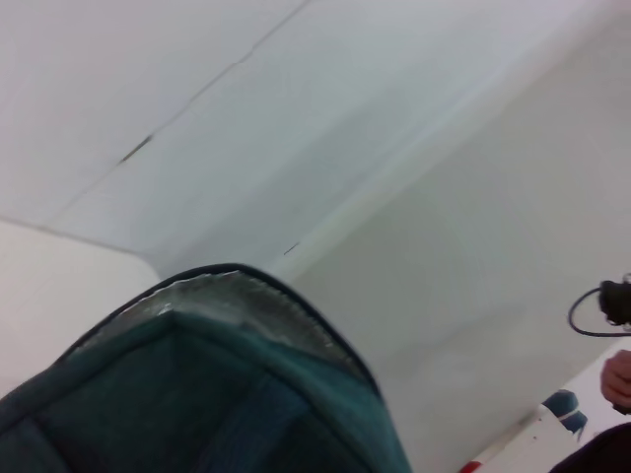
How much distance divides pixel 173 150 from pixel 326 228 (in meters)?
0.692

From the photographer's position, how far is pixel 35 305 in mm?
483

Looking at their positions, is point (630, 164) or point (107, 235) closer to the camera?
point (107, 235)

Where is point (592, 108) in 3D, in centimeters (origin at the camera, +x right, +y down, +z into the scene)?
(68.3, -31.5, 146.4)

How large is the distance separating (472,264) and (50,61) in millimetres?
1201

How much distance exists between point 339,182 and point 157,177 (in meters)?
0.489

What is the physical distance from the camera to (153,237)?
0.770 m

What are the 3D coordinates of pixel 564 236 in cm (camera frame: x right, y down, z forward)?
(61.3, -0.7, 145.5)

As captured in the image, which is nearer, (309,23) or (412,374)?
(309,23)

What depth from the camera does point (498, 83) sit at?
1.231 metres

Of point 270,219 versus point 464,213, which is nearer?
point 270,219

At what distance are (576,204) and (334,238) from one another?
589 mm

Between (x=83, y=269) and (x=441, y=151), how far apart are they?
97.8cm

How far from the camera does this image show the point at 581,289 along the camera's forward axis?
144.7 centimetres

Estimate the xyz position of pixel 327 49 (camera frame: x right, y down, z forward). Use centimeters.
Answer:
(2.1, -20.7, 65.9)

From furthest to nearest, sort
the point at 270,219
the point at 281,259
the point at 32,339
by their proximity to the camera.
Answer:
the point at 281,259
the point at 270,219
the point at 32,339

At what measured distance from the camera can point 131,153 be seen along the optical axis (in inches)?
22.87

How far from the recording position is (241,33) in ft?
1.762

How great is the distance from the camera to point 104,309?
584 millimetres

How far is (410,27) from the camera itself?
0.744 metres

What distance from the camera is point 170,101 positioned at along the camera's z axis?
0.552 meters

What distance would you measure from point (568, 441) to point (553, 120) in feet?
2.483

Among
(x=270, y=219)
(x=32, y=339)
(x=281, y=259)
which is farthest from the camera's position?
(x=281, y=259)
